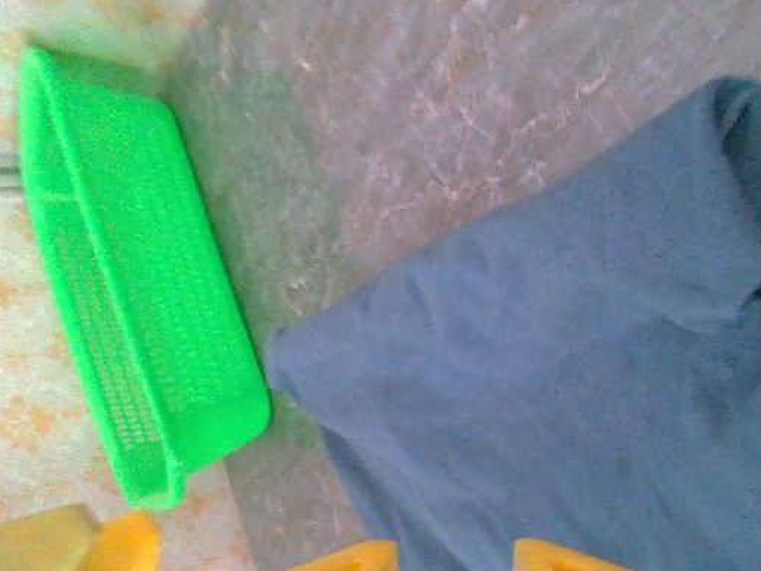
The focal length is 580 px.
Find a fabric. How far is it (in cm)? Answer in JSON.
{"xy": [641, 371], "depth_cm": 18.9}
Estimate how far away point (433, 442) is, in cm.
26.5
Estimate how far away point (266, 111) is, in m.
0.39
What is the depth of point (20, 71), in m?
0.47
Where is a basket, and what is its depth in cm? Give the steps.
Location: (156, 331)
Opposite edges: (67, 74), (202, 466)
Size in pixels = sqrt((202 - 67)**2 + (466 - 74)**2) = 415 px
Real size ~ 30.9 cm
Depth = focal length * real size / size in pixels = 580 * 30.9 / 415 = 43.2 cm
